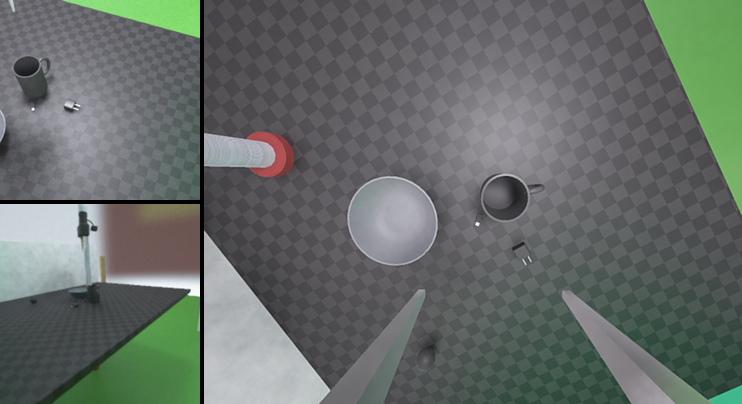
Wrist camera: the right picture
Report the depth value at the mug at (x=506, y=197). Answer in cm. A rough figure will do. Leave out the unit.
42
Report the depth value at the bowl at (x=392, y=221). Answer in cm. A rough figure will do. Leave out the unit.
43
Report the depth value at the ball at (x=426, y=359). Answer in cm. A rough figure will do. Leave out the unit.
44
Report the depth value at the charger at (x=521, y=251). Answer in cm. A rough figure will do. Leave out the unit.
42
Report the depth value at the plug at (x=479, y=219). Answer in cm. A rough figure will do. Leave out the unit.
42
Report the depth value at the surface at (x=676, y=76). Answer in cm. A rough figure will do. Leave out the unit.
38
